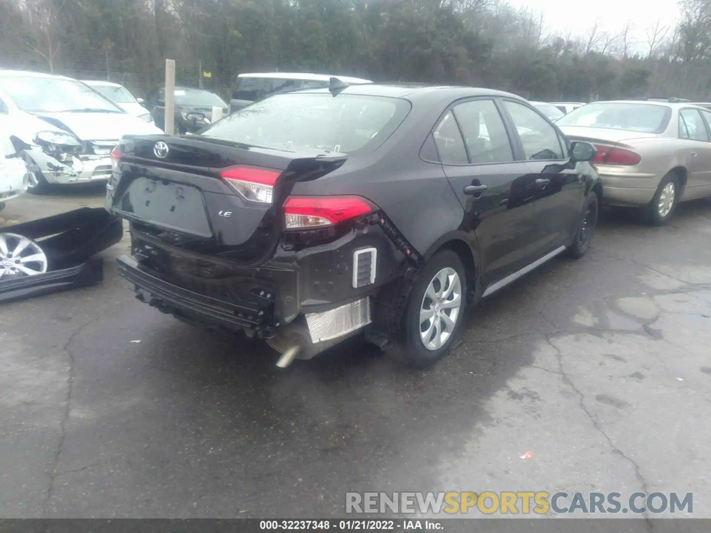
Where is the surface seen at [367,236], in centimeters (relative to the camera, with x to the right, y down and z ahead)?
(6, -15, 296)

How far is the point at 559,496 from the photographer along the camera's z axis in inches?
104

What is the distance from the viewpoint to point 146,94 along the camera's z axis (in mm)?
22609

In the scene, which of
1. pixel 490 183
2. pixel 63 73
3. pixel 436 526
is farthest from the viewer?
pixel 63 73

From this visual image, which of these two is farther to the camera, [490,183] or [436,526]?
[490,183]

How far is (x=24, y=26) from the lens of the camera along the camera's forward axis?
21.2m

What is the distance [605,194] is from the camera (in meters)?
6.93

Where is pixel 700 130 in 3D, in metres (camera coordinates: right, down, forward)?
(4.79, -1.89, 8.05)

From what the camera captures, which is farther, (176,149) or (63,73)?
(63,73)

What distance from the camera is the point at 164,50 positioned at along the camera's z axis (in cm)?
2388

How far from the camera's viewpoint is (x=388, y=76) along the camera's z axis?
96.9 ft

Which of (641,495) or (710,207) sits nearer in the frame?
(641,495)

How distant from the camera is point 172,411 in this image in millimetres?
3121

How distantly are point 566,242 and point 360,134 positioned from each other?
2.91 m

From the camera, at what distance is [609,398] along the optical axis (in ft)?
11.4

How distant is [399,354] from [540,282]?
244 centimetres

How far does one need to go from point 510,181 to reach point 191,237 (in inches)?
87.6

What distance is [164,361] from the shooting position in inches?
143

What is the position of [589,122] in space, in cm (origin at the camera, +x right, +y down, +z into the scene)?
(316, -194, 782)

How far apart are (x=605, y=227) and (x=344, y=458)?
234 inches

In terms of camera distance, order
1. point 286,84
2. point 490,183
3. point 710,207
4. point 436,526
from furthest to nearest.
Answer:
1. point 286,84
2. point 710,207
3. point 490,183
4. point 436,526

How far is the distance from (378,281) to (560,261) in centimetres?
359

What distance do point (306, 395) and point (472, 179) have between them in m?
1.68
